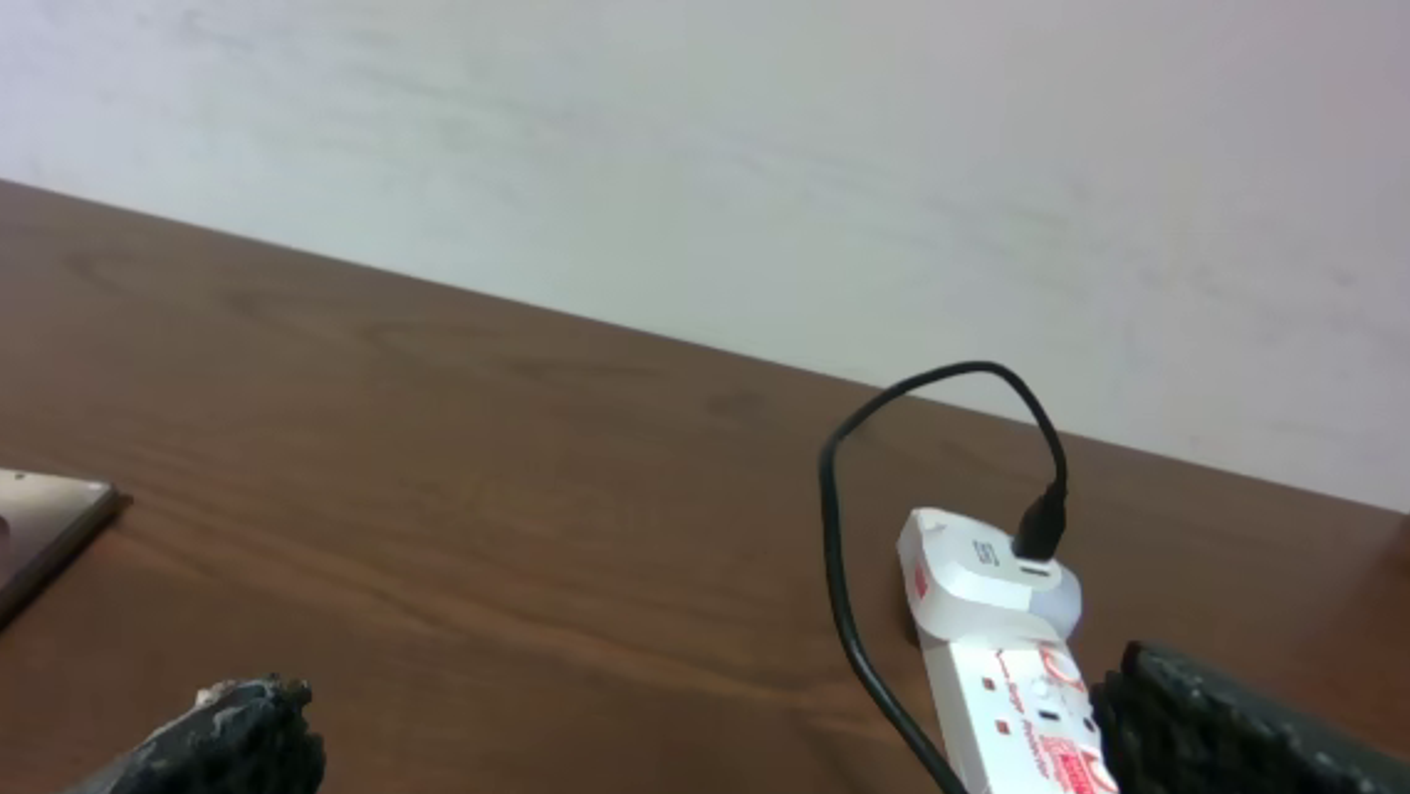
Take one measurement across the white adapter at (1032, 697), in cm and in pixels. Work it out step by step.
Real size ≈ 6.5 cm
Endpoints: (939, 718), (1084, 686)
Size in pixels = sqrt((1084 - 939)^2 + (718 - 686)^2) = 148 px
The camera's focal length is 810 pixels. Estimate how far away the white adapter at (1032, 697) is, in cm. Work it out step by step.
Depth = focal length * real size / size in pixels = 810 * 6.5 / 148 = 35.6 cm
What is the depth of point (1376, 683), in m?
0.428
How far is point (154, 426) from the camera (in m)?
0.397
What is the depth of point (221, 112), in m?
0.575
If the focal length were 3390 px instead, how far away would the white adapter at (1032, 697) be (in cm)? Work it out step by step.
Depth = focal length * real size / size in pixels = 3390 * 6.5 / 148 = 148.9 cm
